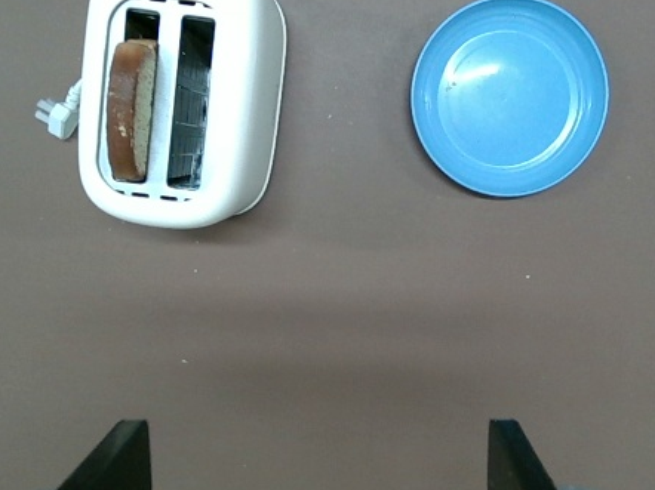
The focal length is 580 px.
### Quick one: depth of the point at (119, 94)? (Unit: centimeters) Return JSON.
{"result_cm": 39.6}

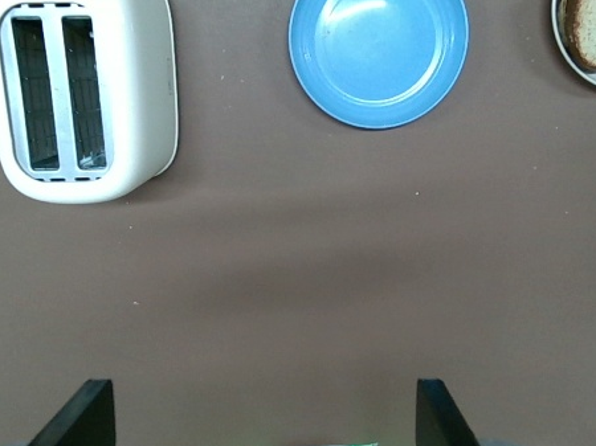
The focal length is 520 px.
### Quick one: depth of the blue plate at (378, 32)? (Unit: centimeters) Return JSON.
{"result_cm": 56.7}

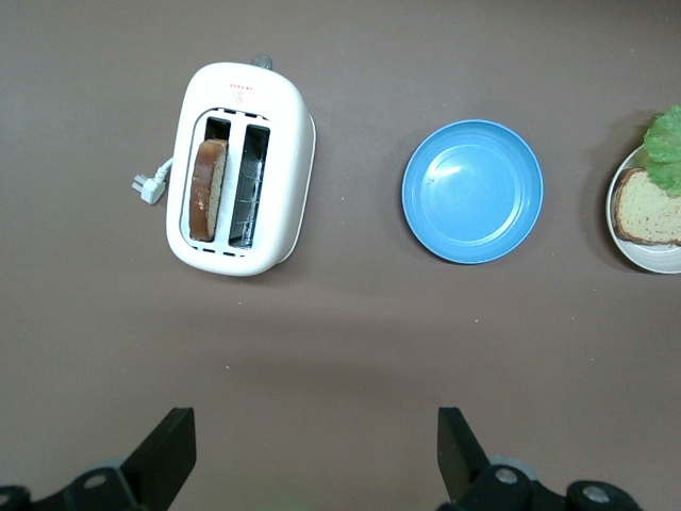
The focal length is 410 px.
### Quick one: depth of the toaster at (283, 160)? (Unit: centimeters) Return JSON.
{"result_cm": 43.1}

